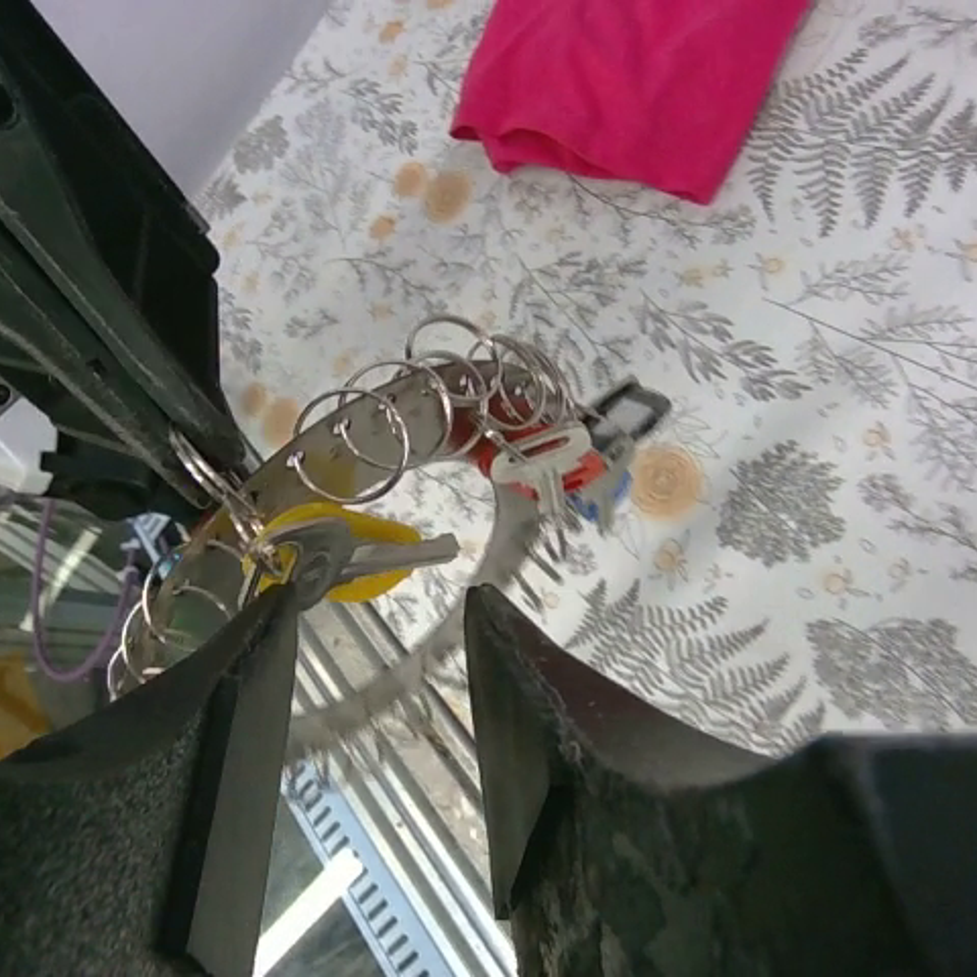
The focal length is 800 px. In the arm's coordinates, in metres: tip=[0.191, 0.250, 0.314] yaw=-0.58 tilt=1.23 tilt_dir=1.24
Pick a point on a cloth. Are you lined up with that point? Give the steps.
Cloth: at (611, 90)
Spot straight below the gripper: (741, 673)
Offset right in the image ≈ -0.025 m
Offset up in the image ≈ 0.334 m
Image right, in the arm's axes = (cos(yaw), sin(yaw)) = (cos(-0.58), sin(-0.58)) = (0.836, -0.548)
Image up, in the arm's axes = (-sin(yaw), cos(yaw)) = (0.548, 0.836)
Move = offset right × image right + offset up × image up = -0.025 × (0.836, -0.548) + 0.334 × (0.548, 0.836) = (0.162, 0.293) m
Goal = tip + move = (0.191, 0.250) + (0.162, 0.293) = (0.353, 0.543) m
Distance to move = √(0.162² + 0.293²) = 0.335 m
Lined up (within 0.02 m)? 0.335 ≥ 0.02, so no
